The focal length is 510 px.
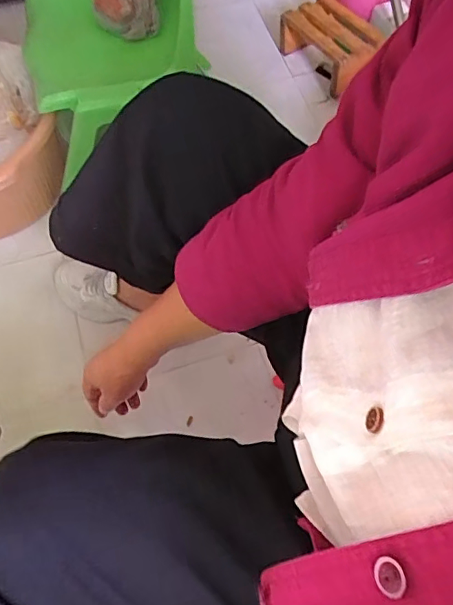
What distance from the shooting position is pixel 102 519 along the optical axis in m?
0.362

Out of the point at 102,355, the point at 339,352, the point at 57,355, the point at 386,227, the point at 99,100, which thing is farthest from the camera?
the point at 57,355

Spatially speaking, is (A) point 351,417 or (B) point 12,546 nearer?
(A) point 351,417

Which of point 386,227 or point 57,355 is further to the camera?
point 57,355

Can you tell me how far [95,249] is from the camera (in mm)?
703

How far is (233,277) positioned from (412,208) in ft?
0.752

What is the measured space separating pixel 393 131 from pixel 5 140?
0.778m

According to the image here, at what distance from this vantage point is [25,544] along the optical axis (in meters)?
0.342

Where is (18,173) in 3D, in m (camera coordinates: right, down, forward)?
(-0.344, -0.213, 0.840)

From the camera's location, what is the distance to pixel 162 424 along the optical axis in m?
0.839

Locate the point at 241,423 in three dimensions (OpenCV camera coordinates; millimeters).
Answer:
(26, 202, 858)

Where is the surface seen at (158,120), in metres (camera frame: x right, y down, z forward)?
(-0.073, -0.196, 0.544)

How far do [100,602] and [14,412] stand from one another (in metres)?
0.578

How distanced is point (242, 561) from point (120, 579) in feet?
0.273

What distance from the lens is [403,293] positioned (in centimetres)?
23.6

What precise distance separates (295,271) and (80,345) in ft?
2.022

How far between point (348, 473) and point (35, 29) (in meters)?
1.010

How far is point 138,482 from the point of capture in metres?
0.393

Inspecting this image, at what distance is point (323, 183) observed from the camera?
0.320 m

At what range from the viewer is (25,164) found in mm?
846

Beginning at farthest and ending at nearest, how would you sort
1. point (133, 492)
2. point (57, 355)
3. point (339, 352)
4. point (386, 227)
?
point (57, 355) → point (133, 492) → point (339, 352) → point (386, 227)

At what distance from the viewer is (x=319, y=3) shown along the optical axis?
1.113 meters

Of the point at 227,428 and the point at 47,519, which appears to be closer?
the point at 47,519
